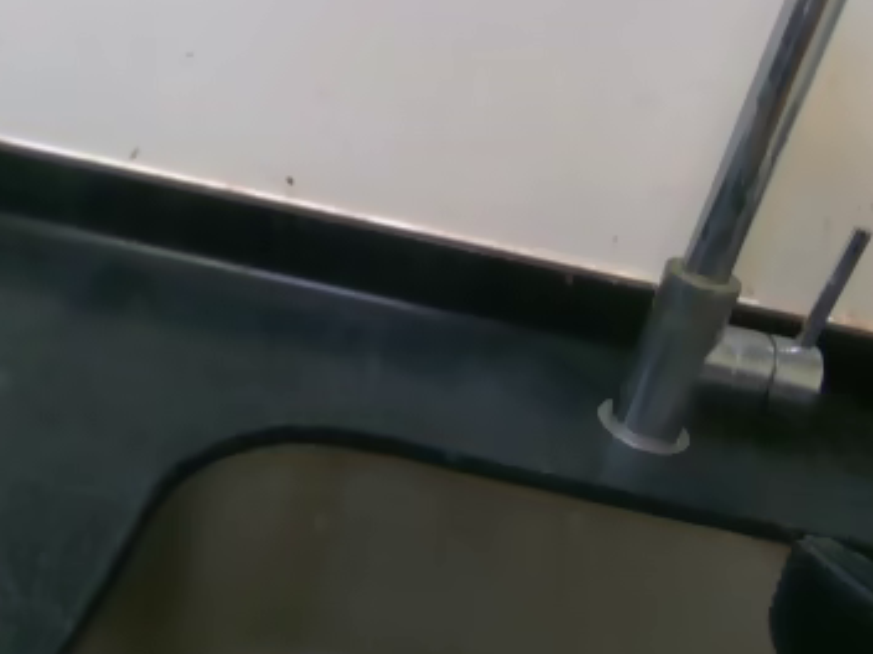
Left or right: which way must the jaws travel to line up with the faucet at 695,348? right
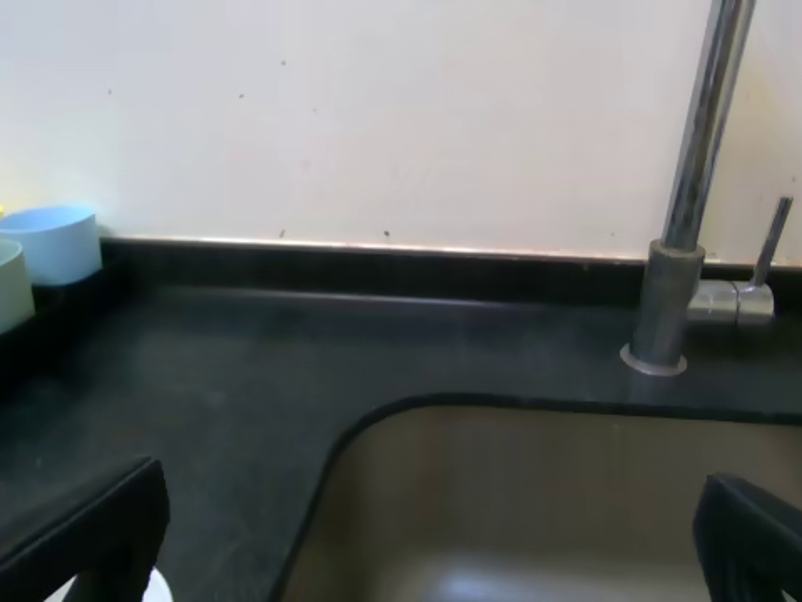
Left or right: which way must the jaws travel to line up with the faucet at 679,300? right
